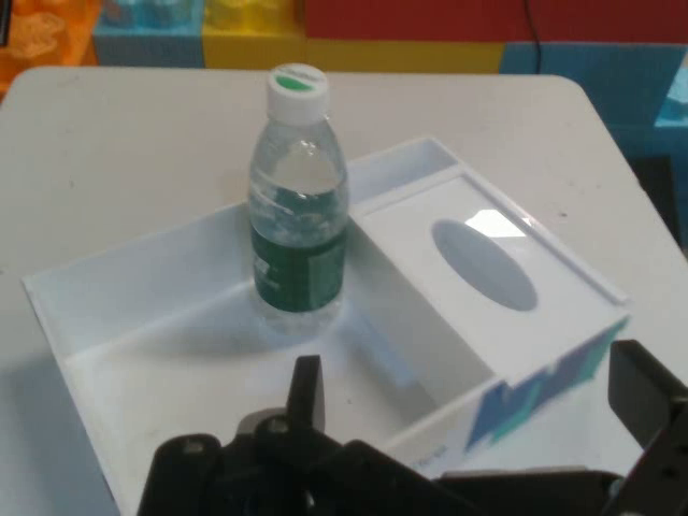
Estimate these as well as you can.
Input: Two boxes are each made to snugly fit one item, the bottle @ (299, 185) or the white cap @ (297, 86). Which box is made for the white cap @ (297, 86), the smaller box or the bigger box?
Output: The smaller box
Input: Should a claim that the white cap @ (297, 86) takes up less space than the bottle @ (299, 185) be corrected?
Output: No
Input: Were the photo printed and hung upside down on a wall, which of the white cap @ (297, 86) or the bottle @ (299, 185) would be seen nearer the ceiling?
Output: The bottle
